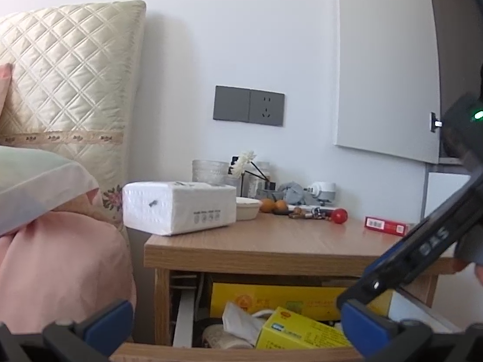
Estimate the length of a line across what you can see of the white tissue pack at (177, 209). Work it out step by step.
Actual span ≈ 15.6 cm
Opposite edges: (122, 209), (236, 209)
Span in the image = 236 - 122 = 114 px
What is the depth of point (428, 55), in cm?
74.7
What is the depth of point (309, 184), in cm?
79.7
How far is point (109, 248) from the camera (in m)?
0.478
